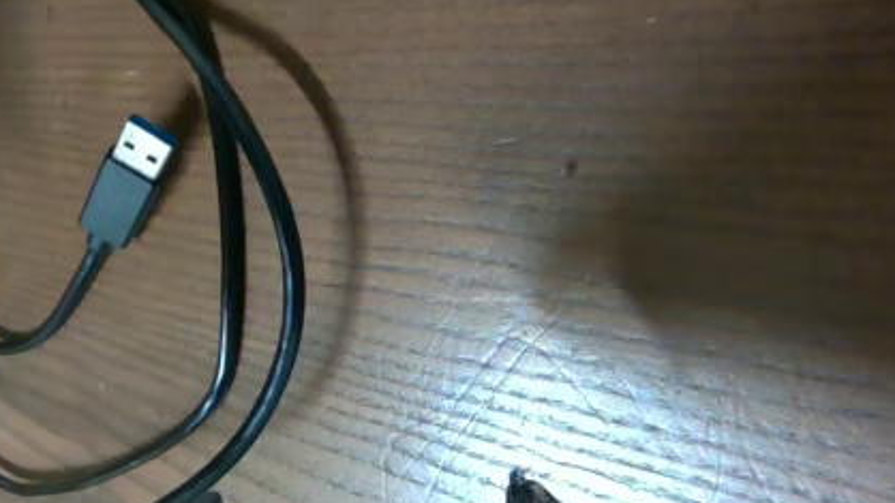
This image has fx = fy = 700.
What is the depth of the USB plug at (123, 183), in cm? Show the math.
Actual size ≈ 1.6 cm
Endpoints: (98, 173), (157, 197)
Size in pixels = √((157 − 98)² + (197 − 173)²) = 64 px
Distance from the camera = focal length × actual size / size in pixels = 700 × 1.6 / 64 = 17.5 cm
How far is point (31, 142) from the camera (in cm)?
20.8
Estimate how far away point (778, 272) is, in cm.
11.1
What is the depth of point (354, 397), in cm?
16.0
